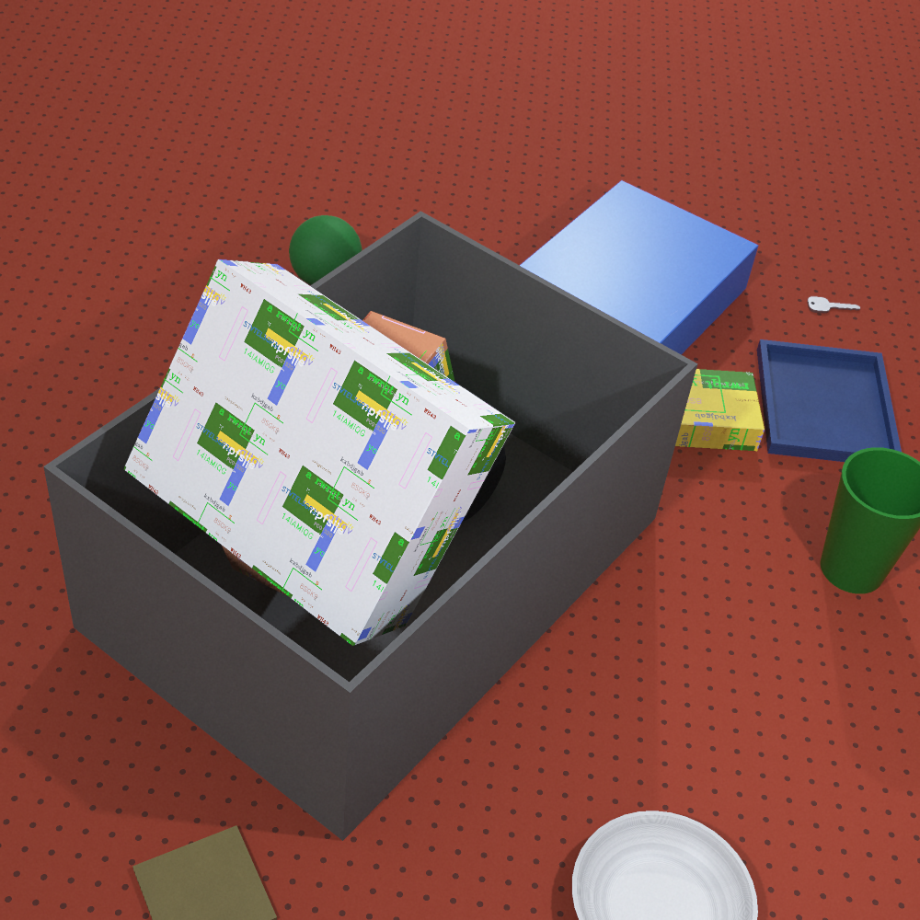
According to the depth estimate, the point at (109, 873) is 0.90 m from the camera.
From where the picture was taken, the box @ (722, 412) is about 1.20 m away.
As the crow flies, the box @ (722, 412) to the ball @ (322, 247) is 0.38 m.
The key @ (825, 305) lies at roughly 1.35 m from the camera.
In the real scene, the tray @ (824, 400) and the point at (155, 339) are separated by 0.59 m, point to point.
